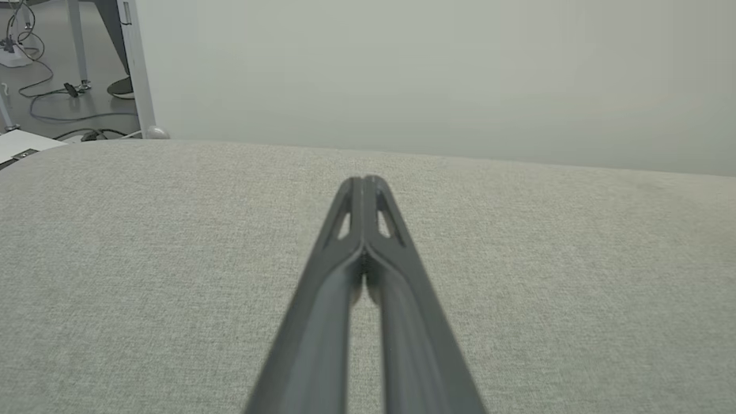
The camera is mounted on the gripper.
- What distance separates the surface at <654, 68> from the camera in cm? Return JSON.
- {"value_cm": 54.5}
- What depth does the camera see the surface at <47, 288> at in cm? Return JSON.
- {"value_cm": 23.3}
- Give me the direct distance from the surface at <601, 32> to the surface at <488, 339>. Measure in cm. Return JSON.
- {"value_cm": 49.0}
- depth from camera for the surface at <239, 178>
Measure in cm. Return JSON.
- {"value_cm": 34.7}
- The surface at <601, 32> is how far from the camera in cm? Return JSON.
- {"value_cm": 51.4}
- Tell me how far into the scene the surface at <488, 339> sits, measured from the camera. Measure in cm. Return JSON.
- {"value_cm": 23.8}
